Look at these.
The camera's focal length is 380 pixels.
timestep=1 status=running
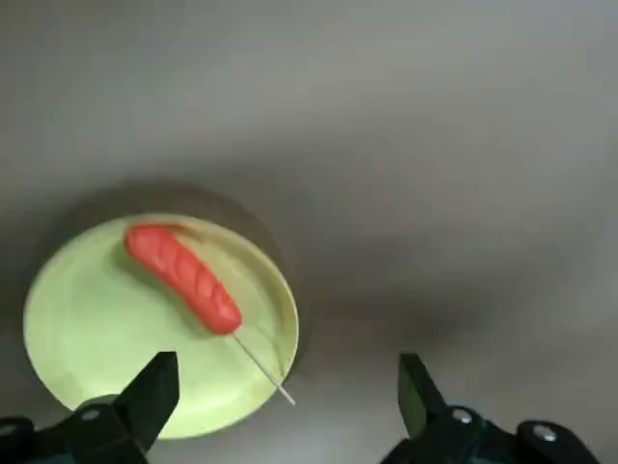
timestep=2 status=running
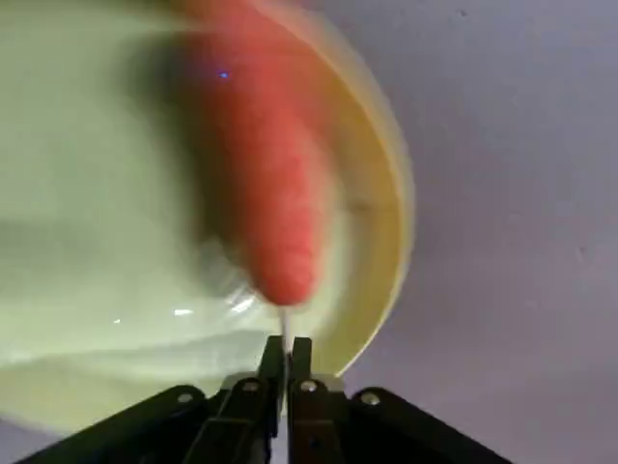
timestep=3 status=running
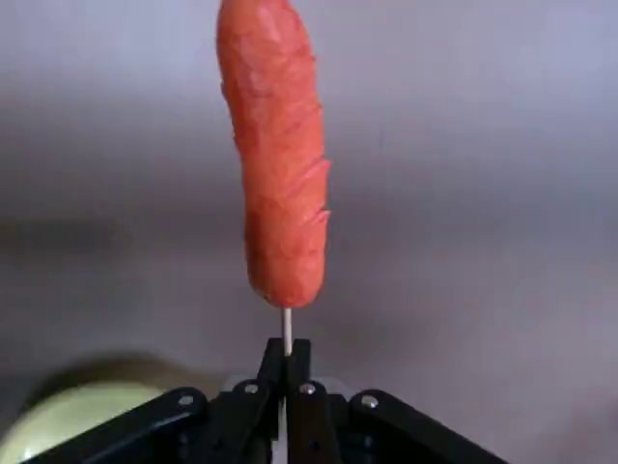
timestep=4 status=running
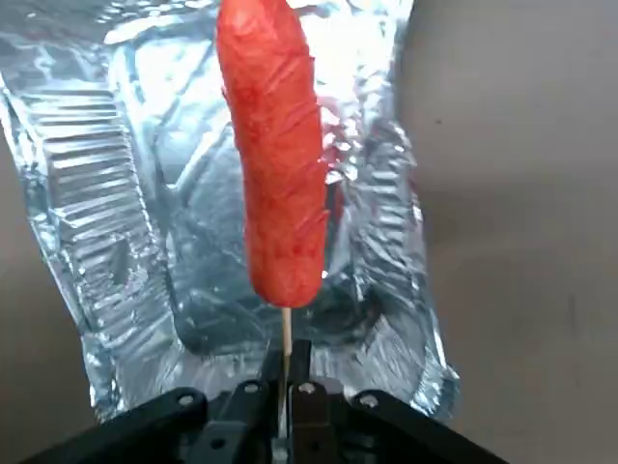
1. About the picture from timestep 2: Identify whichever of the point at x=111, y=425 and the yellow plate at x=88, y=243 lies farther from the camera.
the yellow plate at x=88, y=243
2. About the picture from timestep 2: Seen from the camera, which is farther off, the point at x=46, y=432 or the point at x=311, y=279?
the point at x=46, y=432
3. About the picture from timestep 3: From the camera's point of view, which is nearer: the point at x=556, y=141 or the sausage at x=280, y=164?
the sausage at x=280, y=164
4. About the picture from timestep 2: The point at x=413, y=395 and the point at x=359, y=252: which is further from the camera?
the point at x=413, y=395
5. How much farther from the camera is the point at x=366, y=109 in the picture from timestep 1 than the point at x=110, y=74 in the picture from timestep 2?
5.1 in
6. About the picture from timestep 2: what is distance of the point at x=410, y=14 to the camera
5.1 in
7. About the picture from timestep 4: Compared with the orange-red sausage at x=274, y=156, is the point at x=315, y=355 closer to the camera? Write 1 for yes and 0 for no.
0
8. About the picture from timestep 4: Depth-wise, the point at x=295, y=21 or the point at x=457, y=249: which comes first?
the point at x=295, y=21
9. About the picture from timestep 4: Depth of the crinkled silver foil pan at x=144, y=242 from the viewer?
7.7 in
